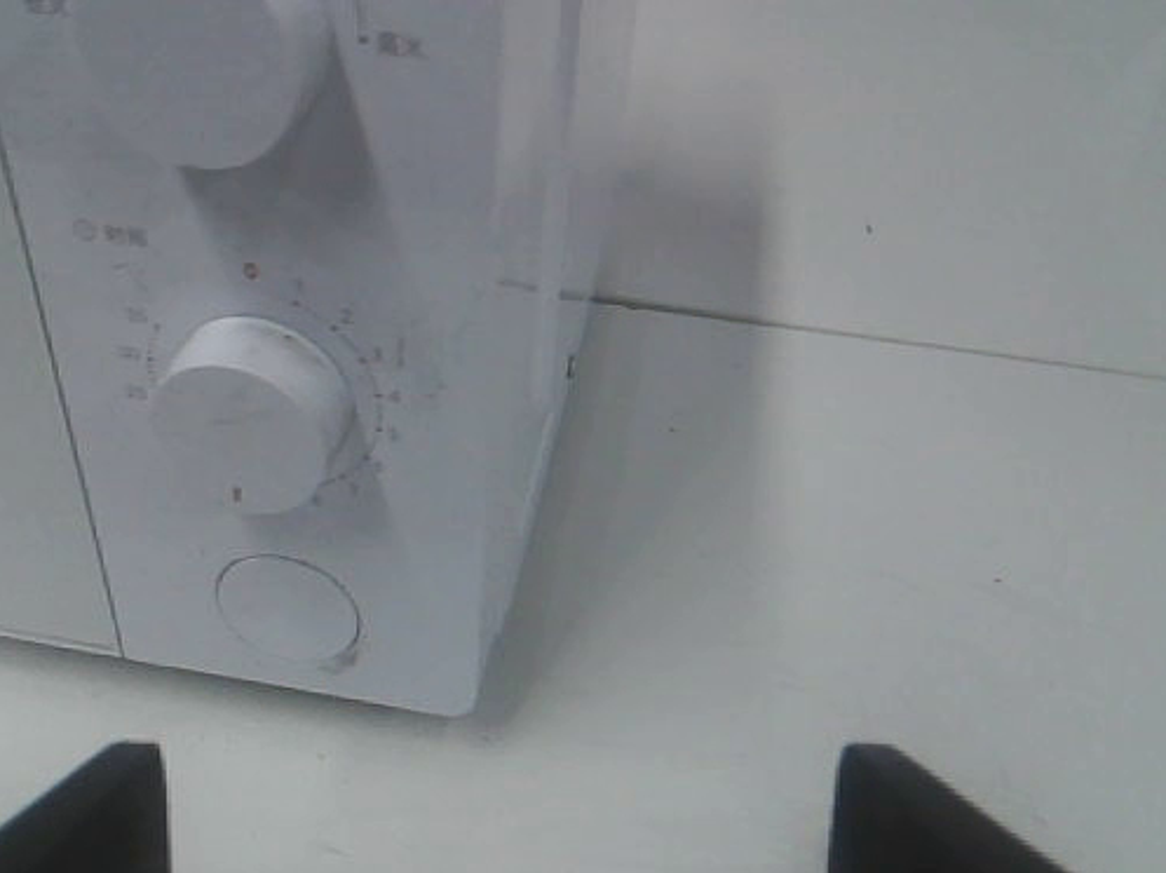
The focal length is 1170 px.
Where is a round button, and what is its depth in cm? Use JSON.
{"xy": [289, 616], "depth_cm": 28.3}
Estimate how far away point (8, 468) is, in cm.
27.1
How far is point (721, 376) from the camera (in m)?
0.456
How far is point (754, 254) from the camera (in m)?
0.533
